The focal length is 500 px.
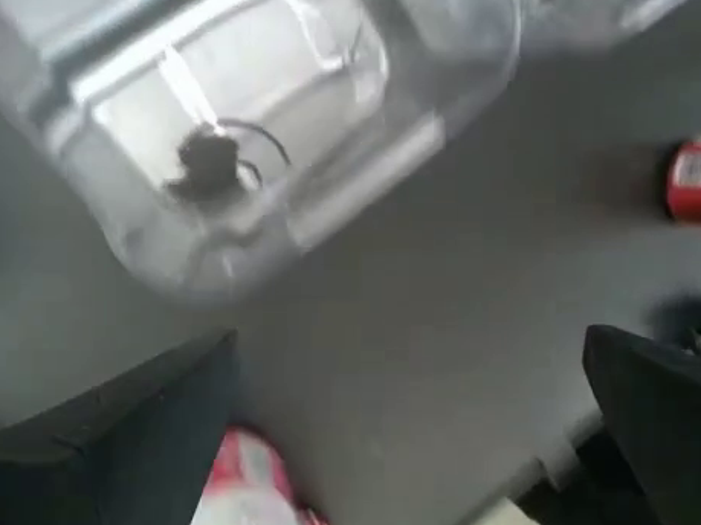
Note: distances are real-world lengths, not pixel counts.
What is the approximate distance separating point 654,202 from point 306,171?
0.246 meters

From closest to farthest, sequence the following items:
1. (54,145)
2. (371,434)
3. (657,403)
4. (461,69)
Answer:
(657,403) < (54,145) < (461,69) < (371,434)

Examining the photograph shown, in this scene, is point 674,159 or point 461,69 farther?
point 674,159

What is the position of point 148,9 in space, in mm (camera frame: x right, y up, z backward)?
(-94, 119, -233)

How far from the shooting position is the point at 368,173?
28.0cm

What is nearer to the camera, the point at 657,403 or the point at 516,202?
the point at 657,403

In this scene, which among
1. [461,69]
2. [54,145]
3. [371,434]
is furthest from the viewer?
[371,434]

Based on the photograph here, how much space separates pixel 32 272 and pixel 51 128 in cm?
7.0

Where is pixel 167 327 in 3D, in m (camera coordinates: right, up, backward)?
(-0.098, -0.035, -0.268)

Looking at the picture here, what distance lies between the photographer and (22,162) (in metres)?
0.235

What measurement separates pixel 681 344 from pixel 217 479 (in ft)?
1.133

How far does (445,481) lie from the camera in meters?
0.336

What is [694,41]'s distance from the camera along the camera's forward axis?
319mm

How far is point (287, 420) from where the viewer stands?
296mm

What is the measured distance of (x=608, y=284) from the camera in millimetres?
340

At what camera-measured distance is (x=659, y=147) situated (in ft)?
1.078

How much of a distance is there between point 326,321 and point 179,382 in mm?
208

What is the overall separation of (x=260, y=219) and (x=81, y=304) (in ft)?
0.328

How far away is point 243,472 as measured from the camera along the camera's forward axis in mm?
251

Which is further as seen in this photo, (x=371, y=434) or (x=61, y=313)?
(x=371, y=434)

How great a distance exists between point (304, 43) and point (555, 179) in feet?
0.575

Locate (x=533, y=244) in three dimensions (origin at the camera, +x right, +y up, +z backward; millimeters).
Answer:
(119, 11, -318)

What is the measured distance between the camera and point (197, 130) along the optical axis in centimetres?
25.0
